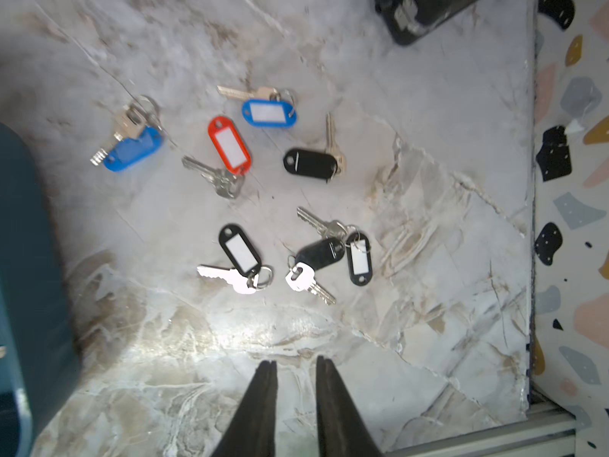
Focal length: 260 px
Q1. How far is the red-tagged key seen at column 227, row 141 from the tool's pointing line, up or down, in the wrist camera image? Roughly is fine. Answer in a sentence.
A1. Seen from the wrist camera, the red-tagged key seen at column 227, row 141 sits off the gripper axis vertically, at 0.05 metres up.

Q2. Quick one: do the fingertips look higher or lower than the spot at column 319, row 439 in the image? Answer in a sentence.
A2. The fingertips are higher in the image.

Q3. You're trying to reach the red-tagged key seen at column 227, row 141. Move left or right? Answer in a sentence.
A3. The red-tagged key seen at column 227, row 141 is positioned to the gripper's left.

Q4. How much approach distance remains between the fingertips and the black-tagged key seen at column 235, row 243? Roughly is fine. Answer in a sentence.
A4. Looking down the gripper's axis, the fingertips are behind the black-tagged key seen at column 235, row 243 by 0.13 metres.

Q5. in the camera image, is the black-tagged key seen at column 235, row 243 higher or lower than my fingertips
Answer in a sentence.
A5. In the camera image, the black-tagged key seen at column 235, row 243 appears higher than the fingertips.

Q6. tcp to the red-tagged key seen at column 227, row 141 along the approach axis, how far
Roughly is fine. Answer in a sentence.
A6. Ignoring sideways offset, the red-tagged key seen at column 227, row 141 is ahead of the fingertips along the approach axis by 0.16 metres.

